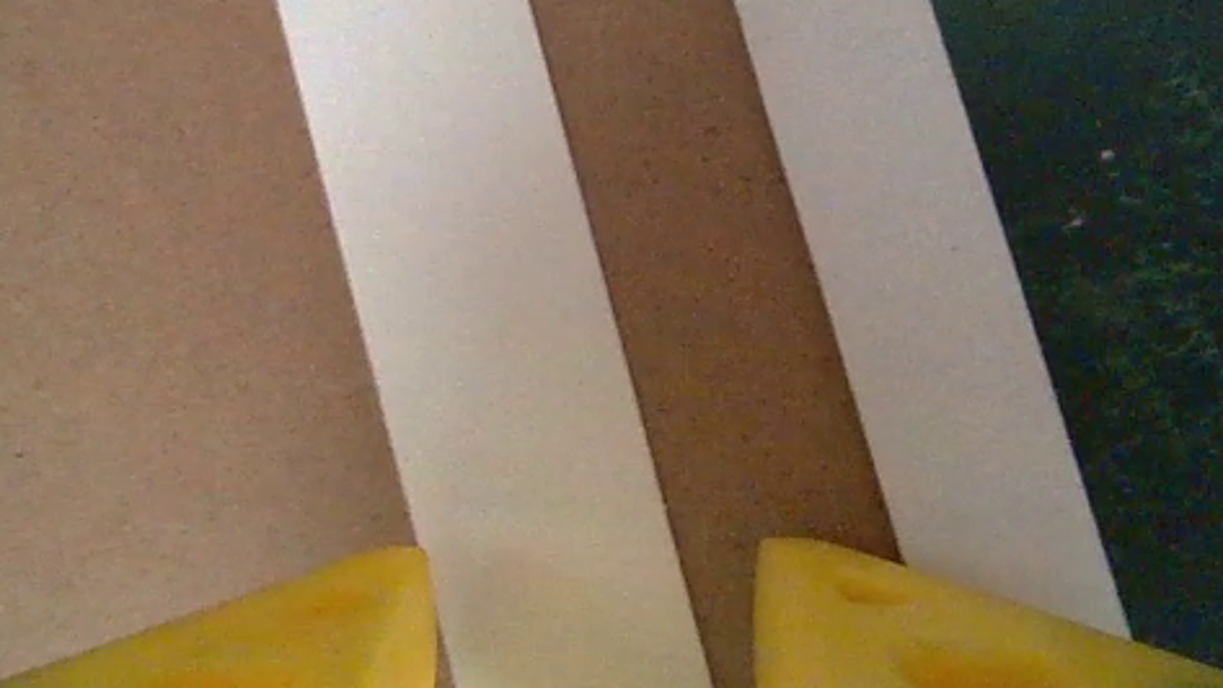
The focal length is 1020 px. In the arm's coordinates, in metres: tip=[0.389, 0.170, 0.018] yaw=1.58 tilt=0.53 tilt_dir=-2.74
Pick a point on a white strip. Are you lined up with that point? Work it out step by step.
White strip: at (508, 402)
Going straight down, the gripper lands at: (600, 582)
Gap right in the image: about -0.008 m
Gap up in the image: about 0.017 m
Image right, in the arm's axes = (cos(yaw), sin(yaw)) = (cos(1.58), sin(1.58)) = (-0.009, 1.000)
Image up, in the arm's axes = (-sin(yaw), cos(yaw)) = (-1.000, -0.009)
Move = gap right * image right + gap up * image up = -0.008 * (-0.009, 1.000) + 0.017 * (-1.000, -0.009) = (-0.017, -0.008) m
Goal = tip + move = (0.389, 0.170) + (-0.017, -0.008) = (0.372, 0.162) m
Length of the move = sqrt((-0.017)^2 + (-0.008)^2) = 0.019 m
Lined up (within 0.02 m)? 0.019 < 0.02, so yes
